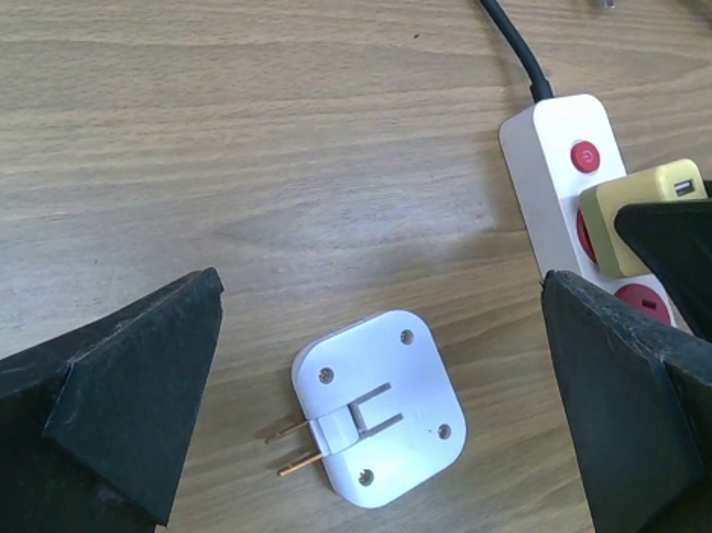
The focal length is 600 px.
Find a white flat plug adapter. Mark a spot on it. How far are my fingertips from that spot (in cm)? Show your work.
Where the fingertips would meet: at (381, 281), depth ~ 14.9 cm
White flat plug adapter: at (380, 409), depth ~ 22.4 cm
Ahead = object depth - fingertip depth = 22.4 - 14.9 = 7.5 cm
Right of the fingertips ~ -0.4 cm
Down from the fingertips ~ 5.6 cm
Distance = sqrt(ahead**2 + right**2 + down**2) = sqrt(7.5**2 + (-0.4)**2 + 5.6**2) = 9.4 cm
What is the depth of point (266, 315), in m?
0.230
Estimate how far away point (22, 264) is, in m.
0.200
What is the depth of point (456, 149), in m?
0.284
